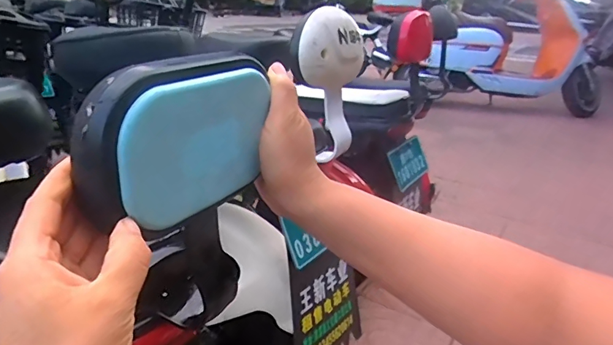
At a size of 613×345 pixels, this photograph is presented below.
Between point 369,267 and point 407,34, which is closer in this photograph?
point 369,267

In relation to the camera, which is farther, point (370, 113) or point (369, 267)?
point (370, 113)

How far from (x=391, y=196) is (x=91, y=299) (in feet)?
3.38

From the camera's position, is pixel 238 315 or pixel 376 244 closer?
pixel 376 244

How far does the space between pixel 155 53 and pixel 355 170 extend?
57.3 cm

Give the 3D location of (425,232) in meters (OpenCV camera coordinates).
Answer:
(0.095, 0.048, 0.370)

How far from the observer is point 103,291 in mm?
236

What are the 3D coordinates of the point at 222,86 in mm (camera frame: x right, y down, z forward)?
(-56, -58, 312)

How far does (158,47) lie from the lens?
83.2 cm

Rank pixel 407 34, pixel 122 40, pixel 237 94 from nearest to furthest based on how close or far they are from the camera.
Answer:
pixel 237 94, pixel 122 40, pixel 407 34

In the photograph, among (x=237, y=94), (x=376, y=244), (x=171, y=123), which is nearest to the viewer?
(x=171, y=123)

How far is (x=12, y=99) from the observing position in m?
0.56

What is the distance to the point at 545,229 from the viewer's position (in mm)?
2189

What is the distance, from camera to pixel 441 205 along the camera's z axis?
2.18 m

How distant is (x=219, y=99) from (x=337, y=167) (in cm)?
90.8

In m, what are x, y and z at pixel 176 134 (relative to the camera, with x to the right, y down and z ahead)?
(-0.080, -0.023, 0.287)

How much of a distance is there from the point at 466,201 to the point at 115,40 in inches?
78.28

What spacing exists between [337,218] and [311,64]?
308mm

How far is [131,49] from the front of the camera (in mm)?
818

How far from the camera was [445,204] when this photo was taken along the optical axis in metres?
2.21

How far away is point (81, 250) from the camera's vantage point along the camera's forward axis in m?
0.29

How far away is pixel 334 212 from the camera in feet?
1.20

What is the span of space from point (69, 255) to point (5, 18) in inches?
49.34
